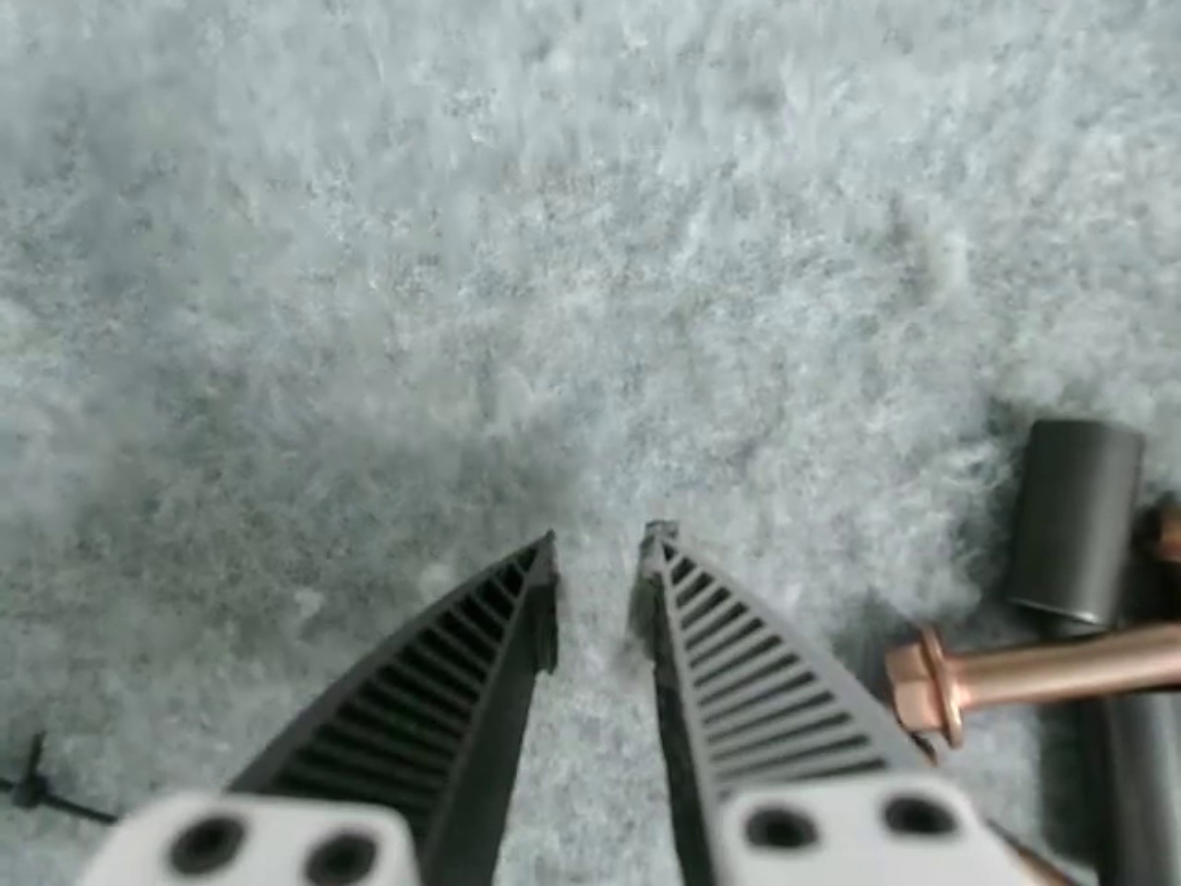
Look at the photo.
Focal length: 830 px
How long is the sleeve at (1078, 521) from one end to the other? ~3.4 cm
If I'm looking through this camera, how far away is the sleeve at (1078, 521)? ~13.6 cm
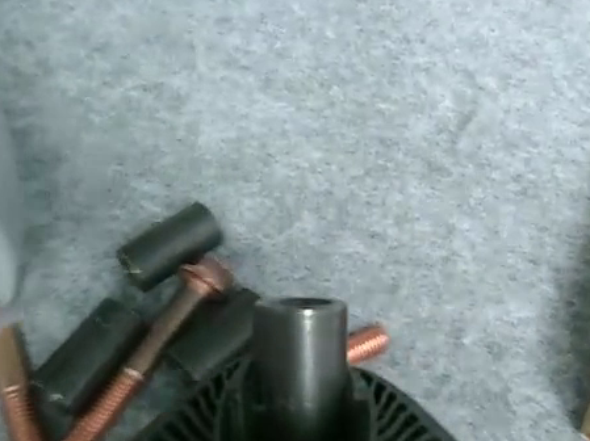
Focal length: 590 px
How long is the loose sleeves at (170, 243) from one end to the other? ~3.4 cm
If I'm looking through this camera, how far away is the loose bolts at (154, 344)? ~18.5 cm
